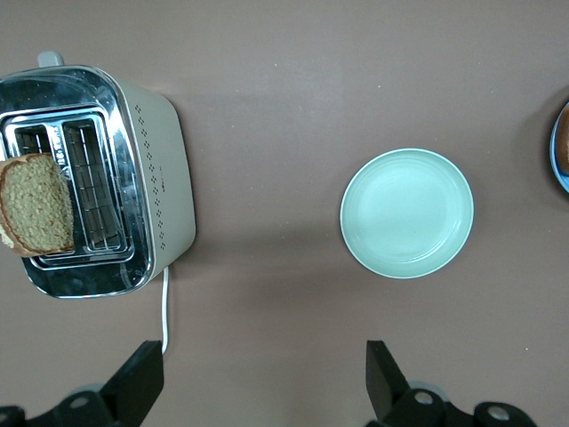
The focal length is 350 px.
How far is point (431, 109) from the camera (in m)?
0.510
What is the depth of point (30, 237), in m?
0.346
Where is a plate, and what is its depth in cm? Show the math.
Position in the image: (407, 204)
Opposite edges: (340, 213), (473, 213)
Apparent size = 473 - 340 = 133 px
Physical size: about 19.8 cm
Depth = focal length * physical size / apparent size = 350 * 19.8 / 133 = 52.1 cm
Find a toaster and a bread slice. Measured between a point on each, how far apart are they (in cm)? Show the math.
Toaster: at (111, 132), depth: about 35.2 cm
Bread slice: at (36, 211), depth: about 35.6 cm
Offset in the image plane: about 11.3 cm
Depth offset = 35.6 - 35.2 = 0.4 cm
Straight-line distance = sqrt(offset in the image plane^2 + depth offset^2) = sqrt(11.3^2 + 0.4^2) = 11.3 cm
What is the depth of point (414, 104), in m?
0.509
